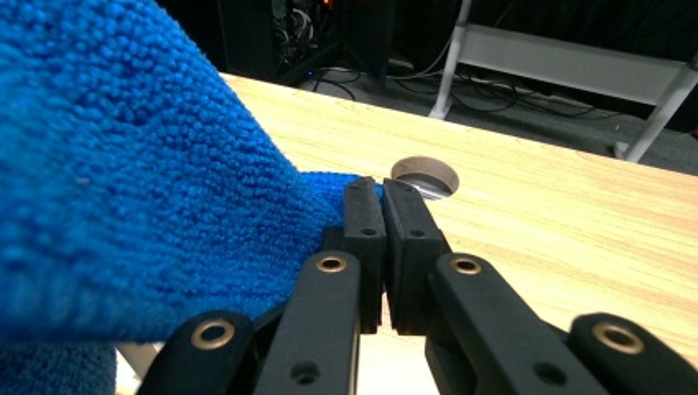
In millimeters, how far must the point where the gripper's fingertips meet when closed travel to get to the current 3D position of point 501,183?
183

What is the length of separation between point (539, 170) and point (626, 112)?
1767 millimetres

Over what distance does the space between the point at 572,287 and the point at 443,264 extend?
0.170 meters

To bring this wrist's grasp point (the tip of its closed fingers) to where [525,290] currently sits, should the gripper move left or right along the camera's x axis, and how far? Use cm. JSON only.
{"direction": "right", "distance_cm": 8.9}

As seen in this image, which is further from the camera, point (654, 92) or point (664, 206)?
point (654, 92)

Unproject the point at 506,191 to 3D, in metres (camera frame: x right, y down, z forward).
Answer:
(0.113, -0.004, 0.256)

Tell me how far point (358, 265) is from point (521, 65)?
1.497 meters

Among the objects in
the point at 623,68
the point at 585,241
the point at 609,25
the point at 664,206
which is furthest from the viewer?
the point at 609,25

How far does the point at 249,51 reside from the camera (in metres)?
1.376

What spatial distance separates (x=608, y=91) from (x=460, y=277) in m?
1.548

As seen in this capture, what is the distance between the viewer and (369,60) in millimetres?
1539

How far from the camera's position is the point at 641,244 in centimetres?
22.4

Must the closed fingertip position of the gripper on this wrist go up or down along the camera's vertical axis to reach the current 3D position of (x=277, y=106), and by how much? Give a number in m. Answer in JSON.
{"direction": "up", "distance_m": 0.091}

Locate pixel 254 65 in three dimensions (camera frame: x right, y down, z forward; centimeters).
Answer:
(-37.2, -52.4, 141.3)

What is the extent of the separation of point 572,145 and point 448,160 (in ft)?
4.706

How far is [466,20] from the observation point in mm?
1291

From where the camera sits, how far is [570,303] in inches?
7.54

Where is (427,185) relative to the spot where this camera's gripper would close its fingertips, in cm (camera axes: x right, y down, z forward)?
(5.0, -1.6, 15.5)

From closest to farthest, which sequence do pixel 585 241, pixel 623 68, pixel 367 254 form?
1. pixel 367 254
2. pixel 585 241
3. pixel 623 68

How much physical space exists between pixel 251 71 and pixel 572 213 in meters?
1.401

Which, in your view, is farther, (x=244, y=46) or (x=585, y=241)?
(x=244, y=46)

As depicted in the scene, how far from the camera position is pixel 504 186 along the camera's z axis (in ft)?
0.853

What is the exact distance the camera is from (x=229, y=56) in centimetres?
137.5

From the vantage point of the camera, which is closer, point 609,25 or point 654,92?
point 654,92

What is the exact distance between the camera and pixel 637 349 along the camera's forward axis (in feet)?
0.170

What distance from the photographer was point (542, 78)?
132.6 centimetres

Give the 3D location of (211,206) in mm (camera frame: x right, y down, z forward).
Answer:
(-29, 2, 76)
